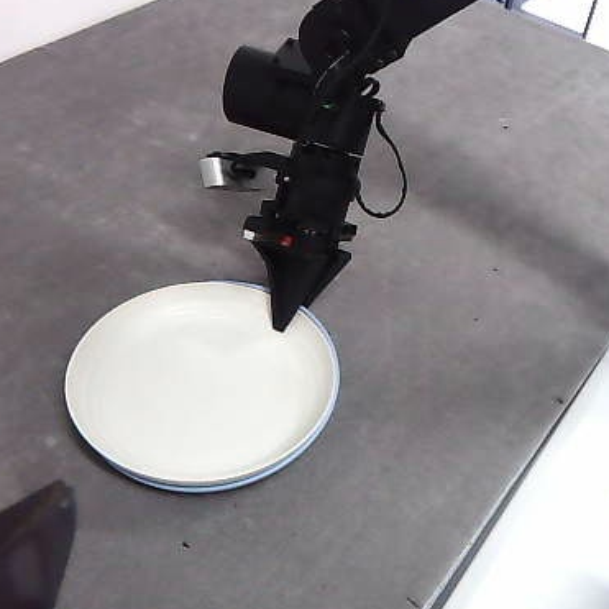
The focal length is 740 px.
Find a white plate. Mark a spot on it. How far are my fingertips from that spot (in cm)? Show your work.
Where the fingertips would meet: pixel (360, 498), depth ≈ 12.3 cm
White plate: pixel (197, 399), depth ≈ 59.1 cm
Ahead = object depth - fingertip depth = 59.1 - 12.3 = 46.8 cm
Right of the fingertips ≈ -12.5 cm
Down from the fingertips ≈ 3.4 cm
Straight-line distance = √(ahead² + right² + down²) = √(46.8² + (-12.5)² + 3.4²) = 48.6 cm
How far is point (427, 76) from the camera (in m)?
0.973
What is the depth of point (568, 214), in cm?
79.9
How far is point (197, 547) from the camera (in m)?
0.510
